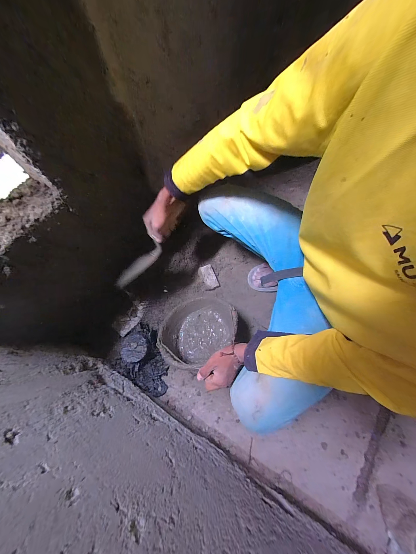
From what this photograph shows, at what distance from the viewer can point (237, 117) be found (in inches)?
13.33

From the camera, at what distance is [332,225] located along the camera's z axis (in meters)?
0.309

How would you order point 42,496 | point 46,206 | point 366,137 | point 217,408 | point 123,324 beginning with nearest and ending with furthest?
point 366,137 → point 42,496 → point 46,206 → point 217,408 → point 123,324

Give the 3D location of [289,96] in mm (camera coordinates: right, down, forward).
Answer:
(105, -233, 253)

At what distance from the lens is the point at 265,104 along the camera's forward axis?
28.9cm

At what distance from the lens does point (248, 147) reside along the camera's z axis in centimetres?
33.9

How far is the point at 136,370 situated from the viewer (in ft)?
2.184

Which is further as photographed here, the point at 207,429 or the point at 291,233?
the point at 207,429

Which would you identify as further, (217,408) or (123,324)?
(123,324)

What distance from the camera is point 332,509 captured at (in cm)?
58.9

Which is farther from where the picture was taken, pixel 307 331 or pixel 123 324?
pixel 123 324

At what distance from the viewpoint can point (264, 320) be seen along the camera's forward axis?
751 mm

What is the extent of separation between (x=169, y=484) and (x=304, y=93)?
0.630 meters

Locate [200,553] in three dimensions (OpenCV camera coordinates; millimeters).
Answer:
(-10, 383, 272)

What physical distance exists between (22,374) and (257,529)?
0.544 meters

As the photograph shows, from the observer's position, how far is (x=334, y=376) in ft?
1.038

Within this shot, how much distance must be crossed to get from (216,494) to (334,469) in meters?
0.465

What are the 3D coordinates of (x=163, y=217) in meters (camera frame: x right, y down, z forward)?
(-0.118, -0.157, 0.516)

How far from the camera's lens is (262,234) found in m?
0.515

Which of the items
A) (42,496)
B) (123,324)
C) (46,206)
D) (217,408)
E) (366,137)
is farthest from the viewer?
(123,324)

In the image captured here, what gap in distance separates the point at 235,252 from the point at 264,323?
12.30 inches

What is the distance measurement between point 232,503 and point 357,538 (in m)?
0.502

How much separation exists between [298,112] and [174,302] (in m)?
0.652
